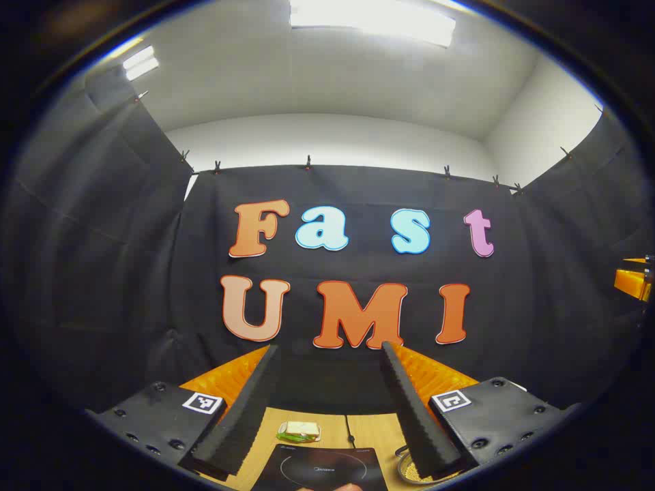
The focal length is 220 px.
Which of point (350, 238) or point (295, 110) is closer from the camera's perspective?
point (350, 238)

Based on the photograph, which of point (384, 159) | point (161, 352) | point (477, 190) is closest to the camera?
point (161, 352)

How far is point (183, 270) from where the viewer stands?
2.625 feet

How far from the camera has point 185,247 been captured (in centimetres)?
83.5

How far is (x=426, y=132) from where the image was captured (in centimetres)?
201.3

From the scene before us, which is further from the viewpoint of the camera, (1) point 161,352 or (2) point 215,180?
(2) point 215,180

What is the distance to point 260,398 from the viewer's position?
86mm

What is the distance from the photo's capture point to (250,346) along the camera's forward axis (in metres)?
0.748

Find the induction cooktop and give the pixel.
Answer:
[321, 467]

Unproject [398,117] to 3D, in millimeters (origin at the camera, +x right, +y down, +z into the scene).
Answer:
(844, -1719, 2072)

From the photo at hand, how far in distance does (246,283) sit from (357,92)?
2.340 m

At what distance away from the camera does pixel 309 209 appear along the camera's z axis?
2.986 ft

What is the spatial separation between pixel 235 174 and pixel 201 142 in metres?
1.582

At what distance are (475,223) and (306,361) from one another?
3.180ft

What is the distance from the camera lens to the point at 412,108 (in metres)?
1.859

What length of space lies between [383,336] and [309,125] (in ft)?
7.462

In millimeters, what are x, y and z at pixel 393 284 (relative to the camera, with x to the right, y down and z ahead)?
(245, 165, 772)

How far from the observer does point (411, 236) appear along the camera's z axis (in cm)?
84.0
